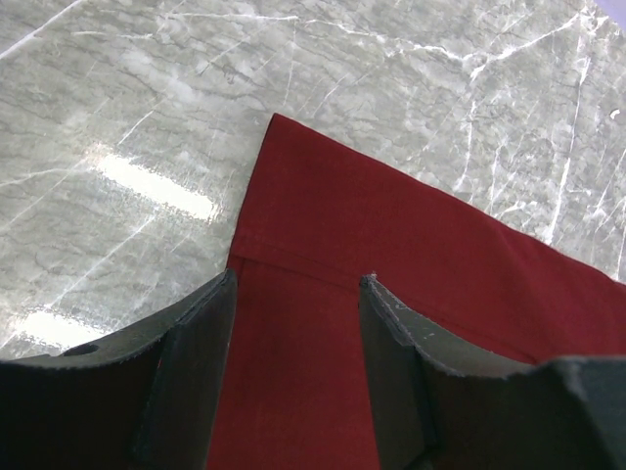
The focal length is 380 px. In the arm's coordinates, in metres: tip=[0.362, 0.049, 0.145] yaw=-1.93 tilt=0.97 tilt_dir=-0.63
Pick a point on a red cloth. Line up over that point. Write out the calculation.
Red cloth: pixel (329, 217)
Spot straight below the gripper: (237, 269)
Error right in the picture ≈ 0.068 m
Error up in the picture ≈ 0.040 m
Picture right, in the arm's axes = (cos(yaw), sin(yaw)) = (cos(-1.93), sin(-1.93)) = (-0.352, -0.936)
Picture up, in the arm's axes = (-sin(yaw), cos(yaw)) = (0.936, -0.352)
Move = error right · picture right + error up · picture up = 0.068 · (-0.352, -0.936) + 0.040 · (0.936, -0.352) = (0.014, -0.078) m
New position = tip + move = (0.362, 0.049) + (0.014, -0.078) = (0.376, -0.029) m
Length of the move = √(0.014² + (-0.078)²) = 0.079 m
Lined up already (within 0.02 m)? 0.079 ≥ 0.02, so no
